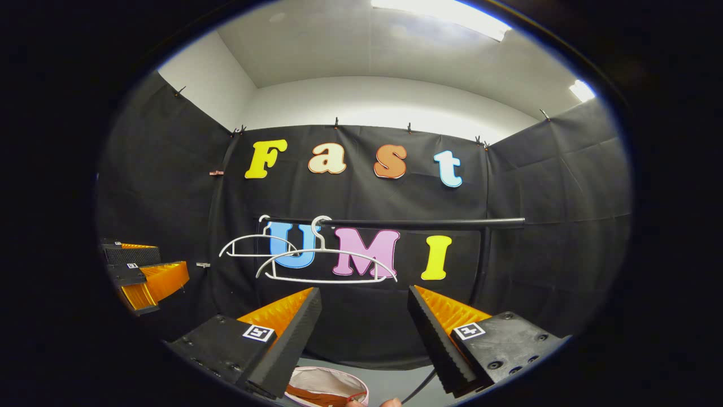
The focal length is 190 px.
Along the camera's viewing axis, the spot at x=390, y=125 is 124.9 cm out.
Along the camera's viewing axis, the spot at x=450, y=125 is 125.5 cm out.
Along the camera's viewing axis, the spot at x=501, y=280 is 82.4 cm out.
Along the camera's viewing axis, the spot at x=282, y=143 is 107.0 cm out.
Along the camera's viewing axis, the spot at x=462, y=270 is 92.3 cm out.
Along the camera's viewing axis, the spot at x=386, y=157 is 109.3 cm out.
The camera is separated from the spot at x=469, y=278 by 90.8 cm.
